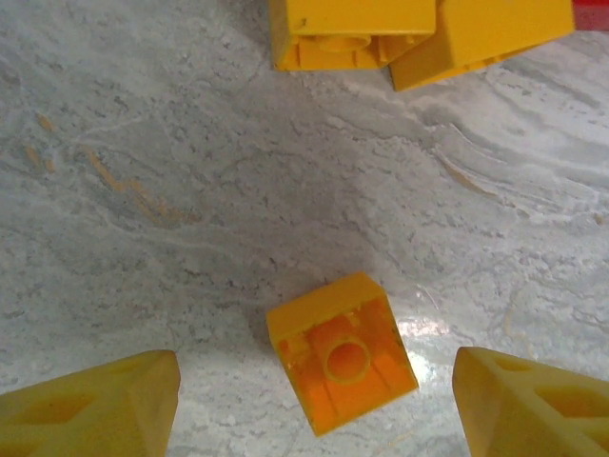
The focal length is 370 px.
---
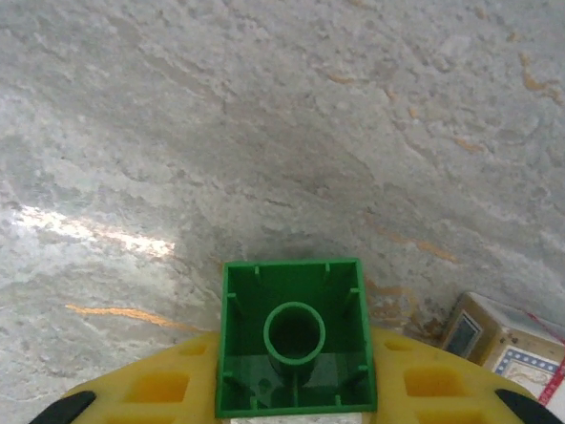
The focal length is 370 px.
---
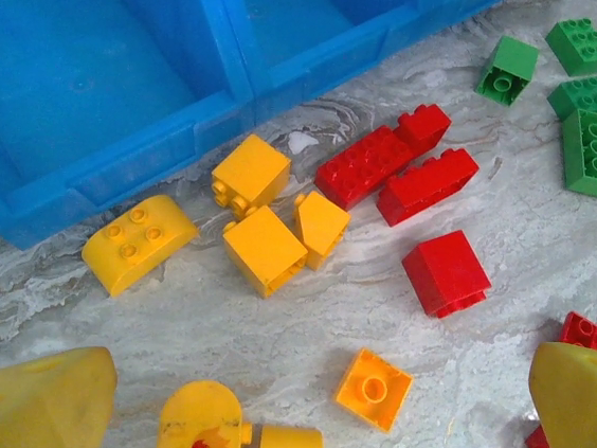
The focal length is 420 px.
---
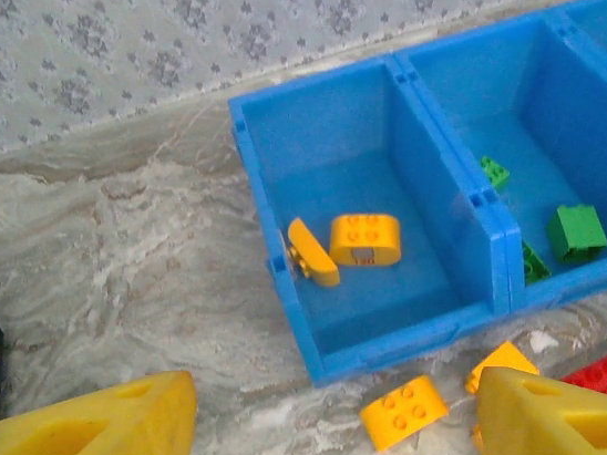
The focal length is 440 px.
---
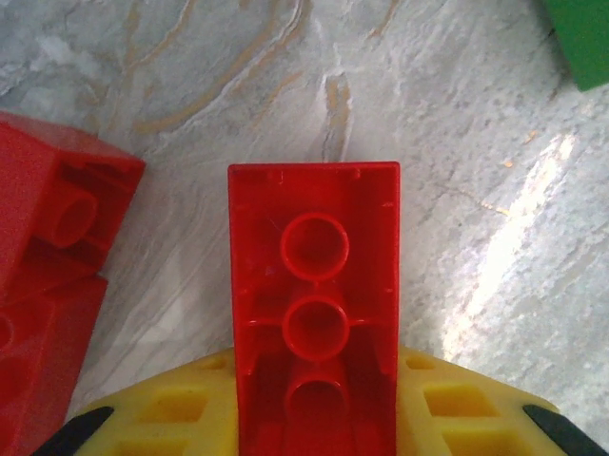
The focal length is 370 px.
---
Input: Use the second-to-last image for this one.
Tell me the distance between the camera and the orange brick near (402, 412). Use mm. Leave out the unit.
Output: 316
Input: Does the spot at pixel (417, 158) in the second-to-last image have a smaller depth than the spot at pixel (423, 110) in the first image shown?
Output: nope
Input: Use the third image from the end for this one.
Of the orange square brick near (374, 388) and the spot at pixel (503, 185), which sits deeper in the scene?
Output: spot at pixel (503, 185)
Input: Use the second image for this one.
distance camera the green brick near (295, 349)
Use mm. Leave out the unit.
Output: 96
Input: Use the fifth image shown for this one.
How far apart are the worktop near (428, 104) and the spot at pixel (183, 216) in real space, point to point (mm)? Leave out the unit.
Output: 66
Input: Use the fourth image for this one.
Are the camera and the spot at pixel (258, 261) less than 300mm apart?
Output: nope
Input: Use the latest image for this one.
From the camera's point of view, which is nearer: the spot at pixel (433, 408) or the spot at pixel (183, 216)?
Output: spot at pixel (433, 408)
